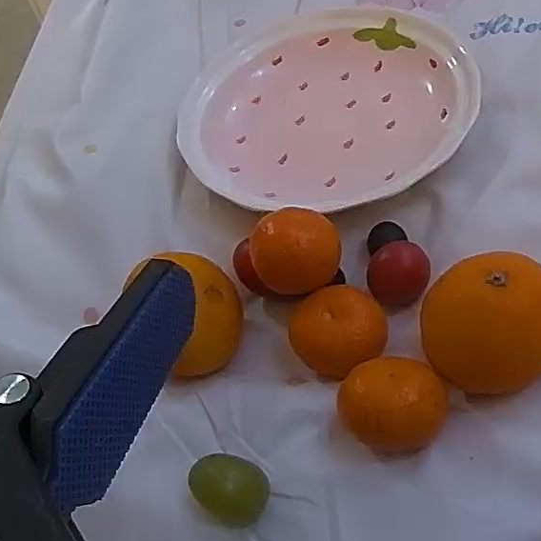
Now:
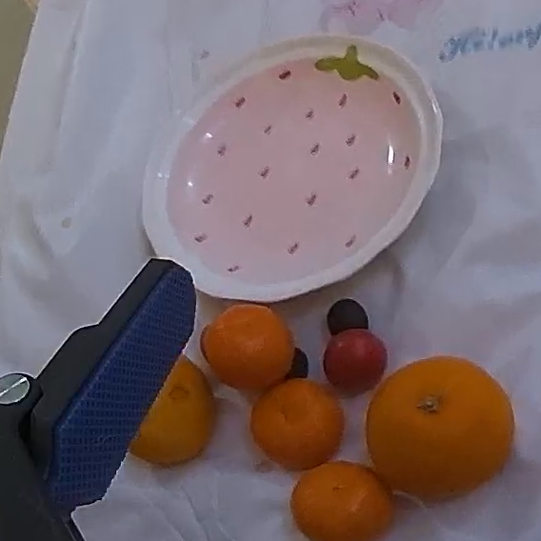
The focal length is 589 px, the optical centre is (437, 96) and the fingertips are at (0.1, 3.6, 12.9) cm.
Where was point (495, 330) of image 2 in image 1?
[535, 247]
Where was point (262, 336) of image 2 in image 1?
[315, 232]
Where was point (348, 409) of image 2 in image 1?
[389, 320]
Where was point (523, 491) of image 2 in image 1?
out of view
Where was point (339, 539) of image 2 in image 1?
[394, 433]
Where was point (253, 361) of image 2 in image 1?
[306, 253]
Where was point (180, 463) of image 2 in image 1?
[201, 376]
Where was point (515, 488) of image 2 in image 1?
out of view
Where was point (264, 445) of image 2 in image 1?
[303, 349]
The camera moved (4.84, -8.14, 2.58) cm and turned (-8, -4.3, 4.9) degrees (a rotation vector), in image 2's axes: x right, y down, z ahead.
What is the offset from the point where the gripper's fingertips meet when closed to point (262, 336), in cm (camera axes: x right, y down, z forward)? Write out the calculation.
Same point in image 1: (315, 232)
Lens distortion: too large to triangulate
Depth by eye ≈ 24.8 cm
Right of the camera ≈ -8.1 cm
Down from the camera ≈ 11.1 cm
From the fingertips = (right, down, depth) − fingertips = (-8.1, 11.1, 24.8) − (0.1, 3.6, 12.9) = (-8.2, 7.5, 11.9) cm
Would the fingertips close on that exact spot? no
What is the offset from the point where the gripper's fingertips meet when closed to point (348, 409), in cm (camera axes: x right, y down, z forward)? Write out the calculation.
Same point in image 1: (389, 320)
Lens distortion: too large to triangulate
Depth by eye ≈ 25.5 cm
Right of the camera ≈ -4.3 cm
Down from the camera ≈ 15.2 cm
From the fingertips = (right, down, depth) − fingertips = (-4.3, 15.2, 25.5) − (0.1, 3.6, 12.9) = (-4.4, 11.6, 12.6) cm
Would the fingertips close on that exact spot? no
